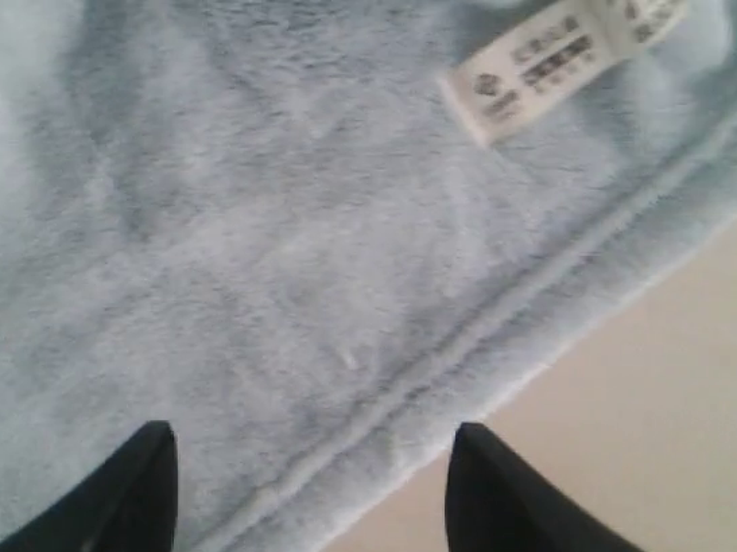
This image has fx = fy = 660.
**Question:** Which direction and how far sideways to align the fingertips with the small white label seen at (550, 61)?
[a] 5.7 cm right
[b] 5.7 cm left
**Answer:** a

**Question:** how far is the small white label seen at (550, 61) off the gripper line vertically in the hand cam
[a] 6.9 cm down
[b] 6.9 cm up
**Answer:** b

**Question:** Is the hem seen at (472, 334) on the left or right of the gripper as seen in the photo?
[a] right
[b] left
**Answer:** a

